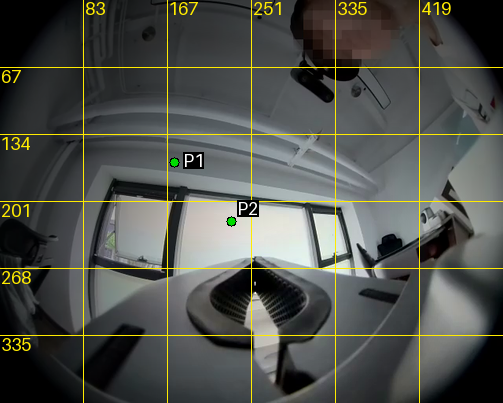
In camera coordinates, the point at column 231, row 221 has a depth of 4 feet.
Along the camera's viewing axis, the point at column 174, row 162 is 3 feet out.
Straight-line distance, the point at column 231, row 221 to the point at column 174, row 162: 3 feet.
